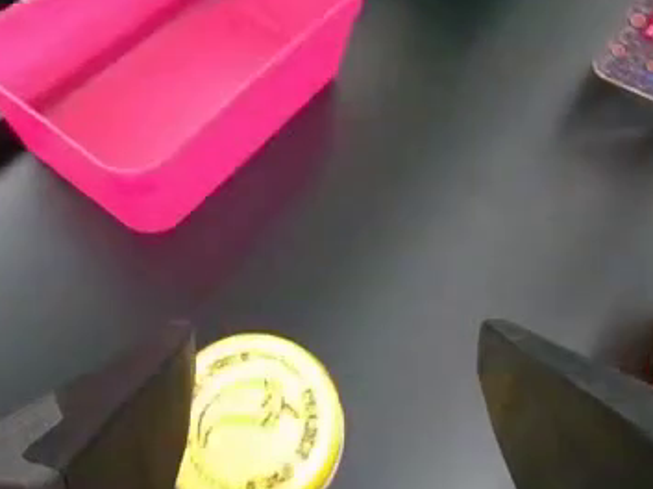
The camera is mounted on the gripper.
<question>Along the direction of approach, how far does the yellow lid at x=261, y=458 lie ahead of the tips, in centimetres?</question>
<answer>Approx. 2.9 centimeters.</answer>
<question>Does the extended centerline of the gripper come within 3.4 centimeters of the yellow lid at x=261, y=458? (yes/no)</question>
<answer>No.</answer>
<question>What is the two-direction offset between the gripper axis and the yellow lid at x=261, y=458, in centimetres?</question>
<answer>1.6 centimeters to the left, then 5.0 centimeters down.</answer>
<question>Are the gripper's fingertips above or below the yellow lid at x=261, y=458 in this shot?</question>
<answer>Above.</answer>
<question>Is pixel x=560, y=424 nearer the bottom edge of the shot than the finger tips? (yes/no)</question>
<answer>Yes.</answer>
